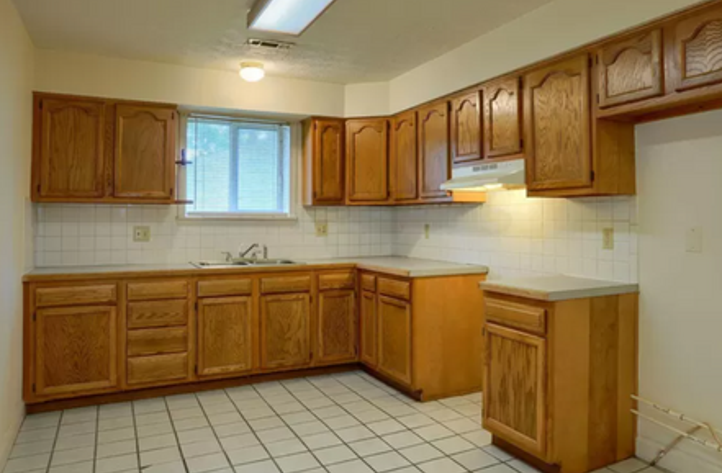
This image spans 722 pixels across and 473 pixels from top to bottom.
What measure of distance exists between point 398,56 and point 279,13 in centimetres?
123

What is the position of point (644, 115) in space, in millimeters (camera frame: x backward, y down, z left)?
(-2708, -599, -1400)

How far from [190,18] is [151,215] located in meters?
1.78

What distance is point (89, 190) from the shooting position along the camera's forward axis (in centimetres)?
415

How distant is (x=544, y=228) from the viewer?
11.5 ft

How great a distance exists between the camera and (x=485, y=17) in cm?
324

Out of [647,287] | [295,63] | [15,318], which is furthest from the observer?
[295,63]

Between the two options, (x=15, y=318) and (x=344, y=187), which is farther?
(x=344, y=187)

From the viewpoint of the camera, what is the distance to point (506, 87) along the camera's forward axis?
3.40 metres

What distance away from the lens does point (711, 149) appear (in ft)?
8.19

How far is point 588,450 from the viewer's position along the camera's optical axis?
2.76 meters

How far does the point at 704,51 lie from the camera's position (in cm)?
223

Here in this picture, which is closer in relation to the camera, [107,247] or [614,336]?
[614,336]

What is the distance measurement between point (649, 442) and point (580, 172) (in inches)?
55.4

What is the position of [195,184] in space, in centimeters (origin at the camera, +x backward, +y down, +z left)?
(-475, -43, 133)

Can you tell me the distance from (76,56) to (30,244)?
1.33m

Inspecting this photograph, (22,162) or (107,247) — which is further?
(107,247)

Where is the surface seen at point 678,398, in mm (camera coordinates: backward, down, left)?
(-2693, 780, -1532)

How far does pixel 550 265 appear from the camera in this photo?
11.3ft

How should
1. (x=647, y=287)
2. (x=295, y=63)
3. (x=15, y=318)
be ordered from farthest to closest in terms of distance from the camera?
(x=295, y=63)
(x=15, y=318)
(x=647, y=287)

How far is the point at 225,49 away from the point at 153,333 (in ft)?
6.58

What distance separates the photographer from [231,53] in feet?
13.2

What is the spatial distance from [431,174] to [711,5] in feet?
7.42
